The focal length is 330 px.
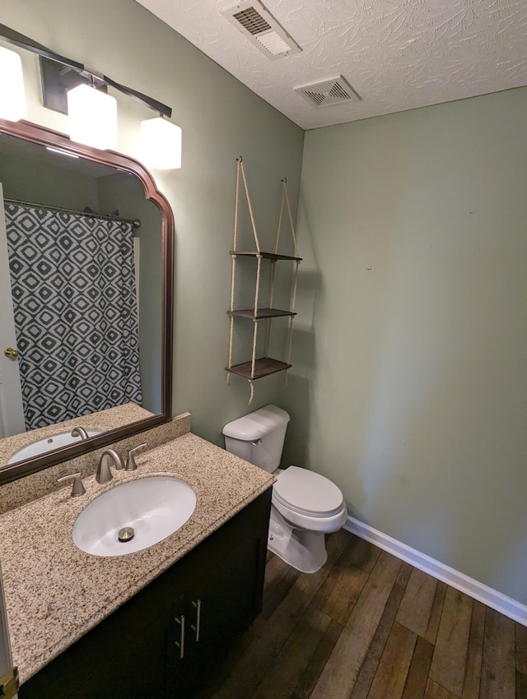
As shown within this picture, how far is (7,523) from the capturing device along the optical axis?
0.97 meters

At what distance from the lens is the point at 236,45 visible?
1.23 meters

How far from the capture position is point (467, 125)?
1.47m

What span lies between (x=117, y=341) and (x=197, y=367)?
423mm

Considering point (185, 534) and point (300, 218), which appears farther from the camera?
point (300, 218)

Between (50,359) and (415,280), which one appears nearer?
(50,359)

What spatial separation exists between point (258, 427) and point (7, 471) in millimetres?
1134

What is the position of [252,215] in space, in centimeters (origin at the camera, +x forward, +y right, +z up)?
(161, -5, 66)

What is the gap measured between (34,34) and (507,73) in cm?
163

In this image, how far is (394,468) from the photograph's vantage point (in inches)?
74.9

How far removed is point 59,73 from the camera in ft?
3.12

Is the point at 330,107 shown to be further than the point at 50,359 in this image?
Yes

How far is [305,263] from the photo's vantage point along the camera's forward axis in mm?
2039

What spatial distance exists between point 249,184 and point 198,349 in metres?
0.85

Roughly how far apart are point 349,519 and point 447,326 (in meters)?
1.36

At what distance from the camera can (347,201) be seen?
1.83 m

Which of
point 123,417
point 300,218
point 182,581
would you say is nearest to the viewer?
point 182,581

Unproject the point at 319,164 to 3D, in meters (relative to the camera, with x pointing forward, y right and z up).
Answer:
(1.89, 0.32, 1.06)

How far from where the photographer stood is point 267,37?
45.8 inches

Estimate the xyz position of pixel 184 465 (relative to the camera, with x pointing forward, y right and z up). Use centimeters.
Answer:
(134, -32, -47)

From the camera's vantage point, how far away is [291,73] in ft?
4.45

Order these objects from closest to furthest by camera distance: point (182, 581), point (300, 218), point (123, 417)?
point (182, 581)
point (123, 417)
point (300, 218)

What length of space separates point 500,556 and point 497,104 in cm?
212
